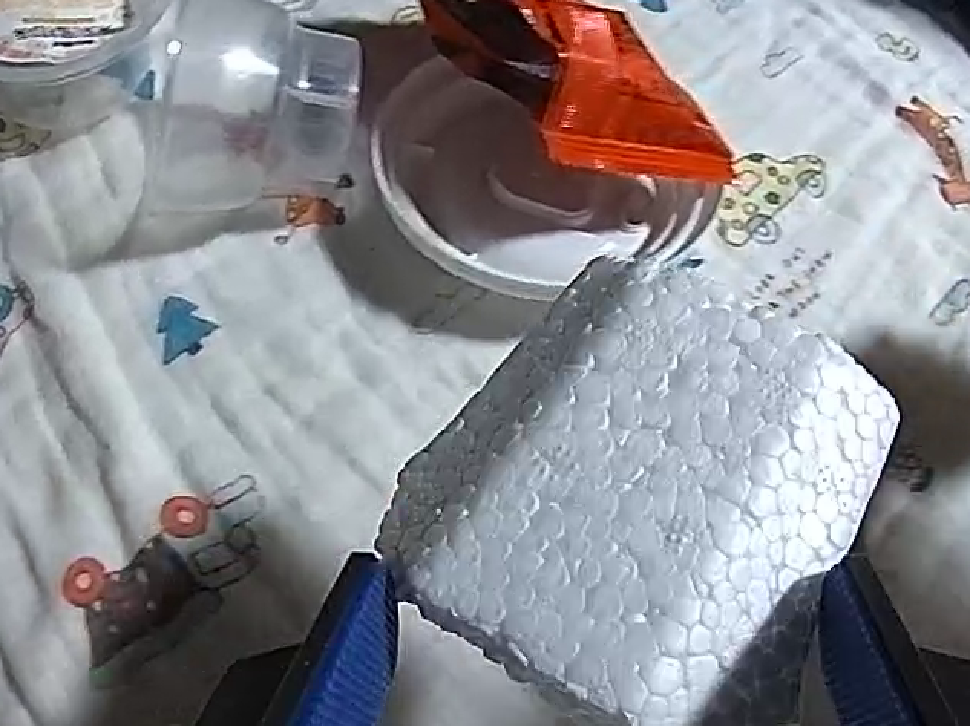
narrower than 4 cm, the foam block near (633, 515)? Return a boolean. False
